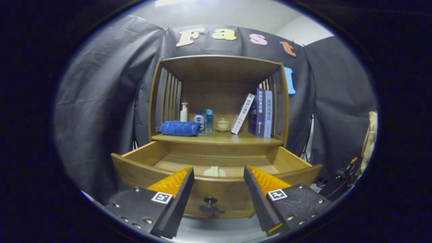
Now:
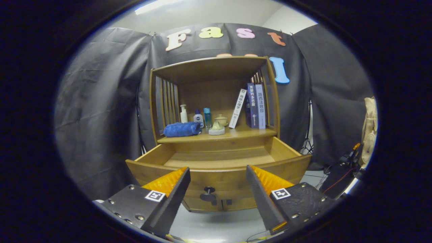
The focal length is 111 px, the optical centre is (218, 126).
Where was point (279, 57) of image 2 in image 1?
[288, 67]
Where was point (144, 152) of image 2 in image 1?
[135, 147]
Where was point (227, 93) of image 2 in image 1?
[232, 97]
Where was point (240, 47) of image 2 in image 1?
[251, 52]
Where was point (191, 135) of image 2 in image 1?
[189, 136]
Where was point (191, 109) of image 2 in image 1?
[192, 108]
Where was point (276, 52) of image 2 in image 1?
[286, 62]
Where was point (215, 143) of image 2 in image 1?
[214, 148]
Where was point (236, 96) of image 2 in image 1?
[243, 101]
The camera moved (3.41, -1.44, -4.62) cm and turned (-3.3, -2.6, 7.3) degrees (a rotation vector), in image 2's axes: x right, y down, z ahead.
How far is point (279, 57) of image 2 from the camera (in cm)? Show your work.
In image 1: (288, 67)
Lens distortion: too large to triangulate
Estimated depth ≈ 70.6 cm
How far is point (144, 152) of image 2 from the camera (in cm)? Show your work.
In image 1: (135, 147)
Lens distortion: too large to triangulate
Estimated depth ≈ 78.9 cm
